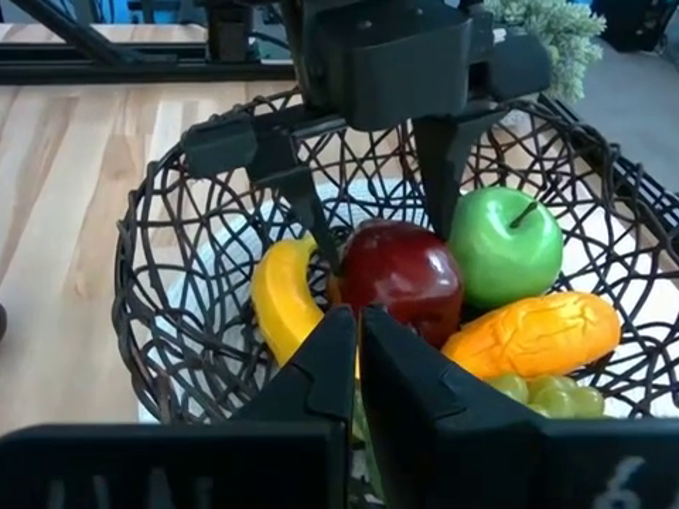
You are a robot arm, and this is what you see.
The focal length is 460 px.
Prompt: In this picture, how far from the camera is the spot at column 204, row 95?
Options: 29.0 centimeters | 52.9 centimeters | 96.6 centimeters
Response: 52.9 centimeters

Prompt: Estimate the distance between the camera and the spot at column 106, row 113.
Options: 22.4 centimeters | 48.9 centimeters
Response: 48.9 centimeters

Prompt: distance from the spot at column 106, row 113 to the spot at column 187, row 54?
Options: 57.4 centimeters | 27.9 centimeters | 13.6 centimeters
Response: 13.6 centimeters

